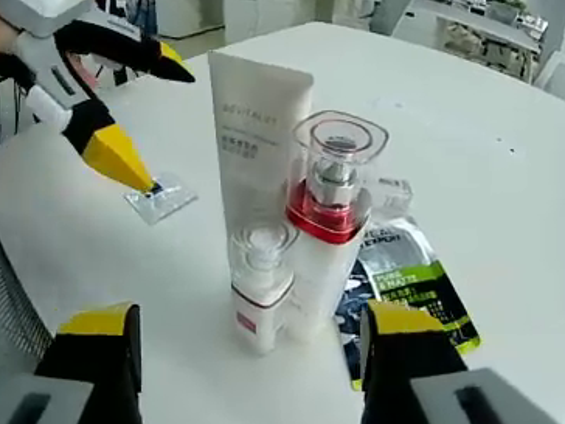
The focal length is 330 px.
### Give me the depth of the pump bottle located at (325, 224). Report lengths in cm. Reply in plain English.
Looking through the camera, the pump bottle located at (325, 224) is about 15.3 cm away.

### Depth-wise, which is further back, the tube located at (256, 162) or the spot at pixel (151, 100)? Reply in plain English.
Comparing how far the tube located at (256, 162) and the spot at pixel (151, 100) are from the camera, the farther is the spot at pixel (151, 100).

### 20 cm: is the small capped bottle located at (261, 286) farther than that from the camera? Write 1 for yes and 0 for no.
0

